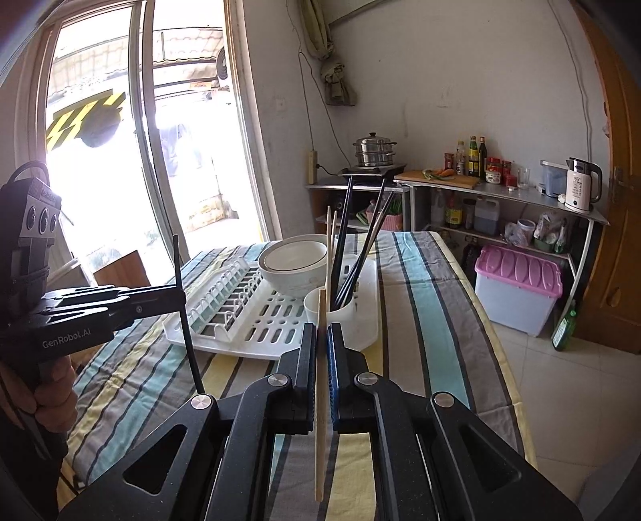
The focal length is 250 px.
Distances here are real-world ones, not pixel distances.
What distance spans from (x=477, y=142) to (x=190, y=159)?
8.922 feet

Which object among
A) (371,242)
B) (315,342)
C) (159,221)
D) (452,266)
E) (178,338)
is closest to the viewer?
(315,342)

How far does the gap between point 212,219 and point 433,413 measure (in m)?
2.944

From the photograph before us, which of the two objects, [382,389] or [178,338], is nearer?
[382,389]

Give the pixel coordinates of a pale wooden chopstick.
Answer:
[321, 401]

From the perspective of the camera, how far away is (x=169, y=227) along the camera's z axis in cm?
117.0

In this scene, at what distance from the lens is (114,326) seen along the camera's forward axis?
0.343ft

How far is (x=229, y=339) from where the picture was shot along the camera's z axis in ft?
1.186

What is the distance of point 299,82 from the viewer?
132.9 cm

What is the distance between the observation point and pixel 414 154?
1.487 meters

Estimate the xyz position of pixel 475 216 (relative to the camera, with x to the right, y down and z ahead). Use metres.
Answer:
(0.953, -0.321, 1.255)

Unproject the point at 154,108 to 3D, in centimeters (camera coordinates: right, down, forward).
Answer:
(-86.4, -84.7, 87.5)

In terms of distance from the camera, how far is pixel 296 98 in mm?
1362

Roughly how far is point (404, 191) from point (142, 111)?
1.489 meters

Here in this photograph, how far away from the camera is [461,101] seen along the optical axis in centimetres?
108.3

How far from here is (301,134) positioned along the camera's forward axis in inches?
58.28

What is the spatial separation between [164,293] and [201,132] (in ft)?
9.665

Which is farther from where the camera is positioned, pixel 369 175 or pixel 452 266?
pixel 369 175
